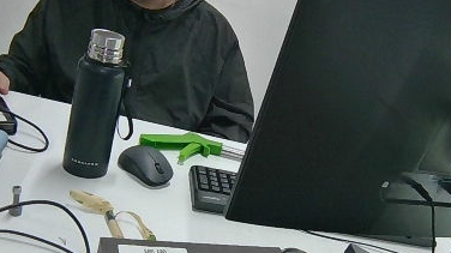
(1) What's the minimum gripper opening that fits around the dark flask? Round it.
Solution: 7 cm.
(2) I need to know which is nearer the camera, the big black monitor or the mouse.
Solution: The big black monitor.
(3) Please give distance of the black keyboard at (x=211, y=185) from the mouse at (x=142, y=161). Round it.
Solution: 12 cm.
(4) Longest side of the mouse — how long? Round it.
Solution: 9 cm.
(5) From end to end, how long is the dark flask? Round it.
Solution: 23 cm.
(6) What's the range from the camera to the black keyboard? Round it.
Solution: 93 cm.
